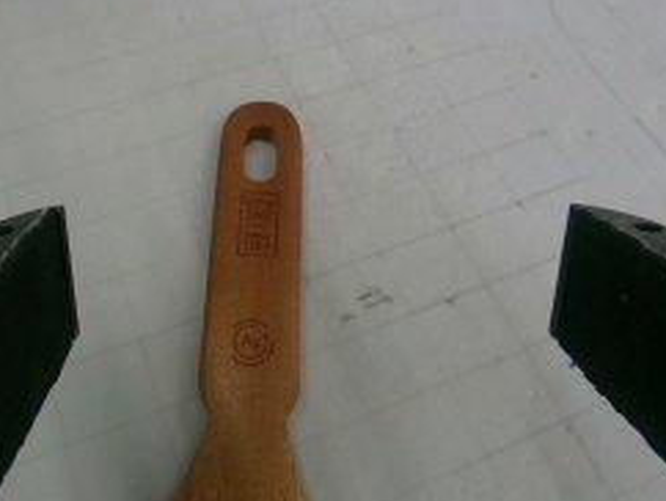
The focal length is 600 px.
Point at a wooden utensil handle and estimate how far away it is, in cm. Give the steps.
Position in the image: (251, 287)
Endpoints: (211, 261), (299, 263)
Apparent size = √((299 - 211)² + (263 - 261)²) = 88 px
Physical size ≈ 2.3 cm
Depth = focal length · physical size / apparent size = 600 · 2.3 / 88 = 15.7 cm
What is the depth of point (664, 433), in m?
0.07
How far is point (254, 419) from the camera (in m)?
0.14
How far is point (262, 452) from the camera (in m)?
0.14
